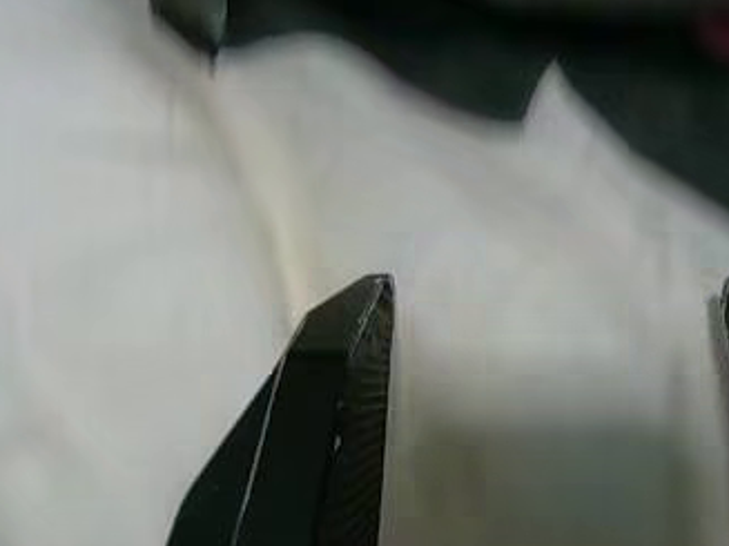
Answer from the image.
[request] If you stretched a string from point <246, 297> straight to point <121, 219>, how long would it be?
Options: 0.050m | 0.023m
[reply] 0.023m
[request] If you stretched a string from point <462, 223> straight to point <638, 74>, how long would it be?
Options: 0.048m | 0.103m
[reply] 0.048m
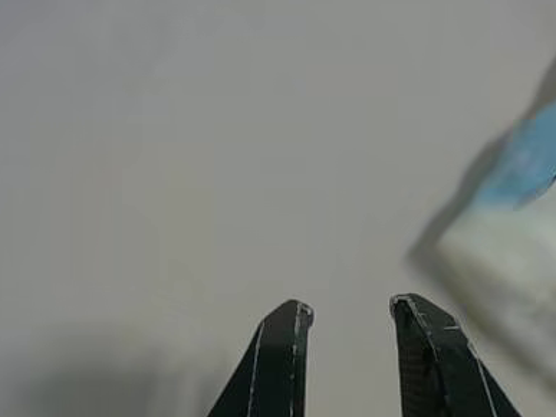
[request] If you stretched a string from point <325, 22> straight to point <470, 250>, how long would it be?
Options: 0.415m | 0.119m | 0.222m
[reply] 0.222m
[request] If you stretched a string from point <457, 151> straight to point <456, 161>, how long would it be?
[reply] 0.008m
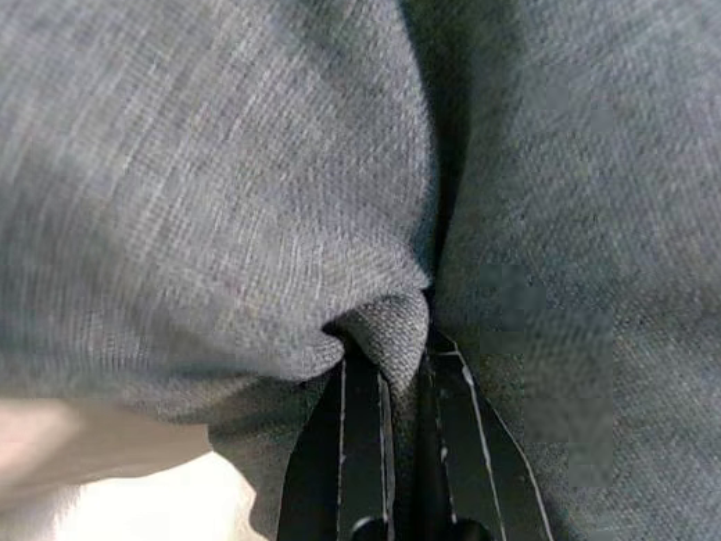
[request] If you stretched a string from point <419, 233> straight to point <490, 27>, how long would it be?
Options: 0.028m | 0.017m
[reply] 0.028m
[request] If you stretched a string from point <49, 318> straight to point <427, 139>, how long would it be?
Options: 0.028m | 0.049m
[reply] 0.049m
